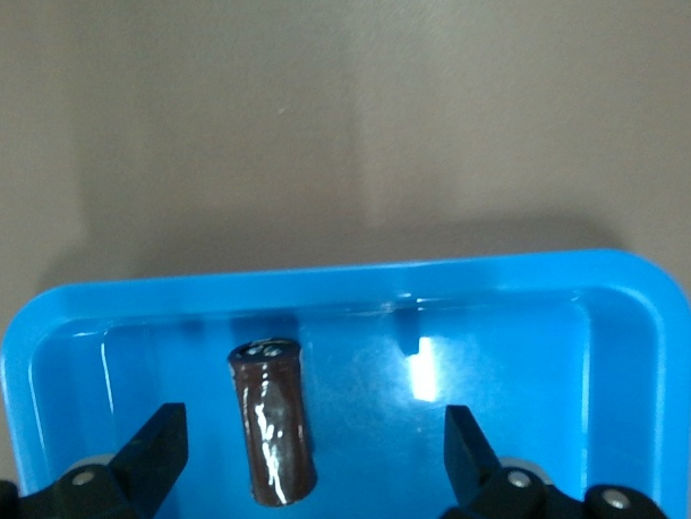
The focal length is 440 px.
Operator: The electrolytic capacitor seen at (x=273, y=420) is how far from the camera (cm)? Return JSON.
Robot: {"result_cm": 17.0}
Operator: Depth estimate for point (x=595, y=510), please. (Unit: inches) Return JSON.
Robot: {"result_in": 3.7}
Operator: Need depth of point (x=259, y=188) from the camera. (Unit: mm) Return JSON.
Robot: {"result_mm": 186}
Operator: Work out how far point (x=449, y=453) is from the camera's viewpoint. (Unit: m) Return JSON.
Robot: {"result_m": 0.145}
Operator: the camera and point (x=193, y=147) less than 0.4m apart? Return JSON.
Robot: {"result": true}
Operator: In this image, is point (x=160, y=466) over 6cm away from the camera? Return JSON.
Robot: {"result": true}
